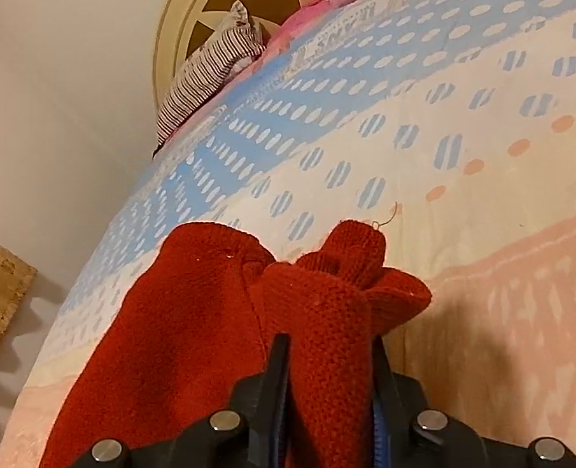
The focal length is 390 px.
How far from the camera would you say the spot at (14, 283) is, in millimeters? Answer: About 1547 mm from the camera.
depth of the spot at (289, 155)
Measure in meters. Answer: It's roughly 0.450 m from the lens.
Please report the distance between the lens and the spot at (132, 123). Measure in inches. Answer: Roughly 82.0 in.
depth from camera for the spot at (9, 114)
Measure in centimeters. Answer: Looks like 179.4 cm.
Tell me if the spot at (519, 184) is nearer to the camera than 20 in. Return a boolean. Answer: true
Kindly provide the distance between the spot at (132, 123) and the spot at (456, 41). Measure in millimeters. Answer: 2076 mm
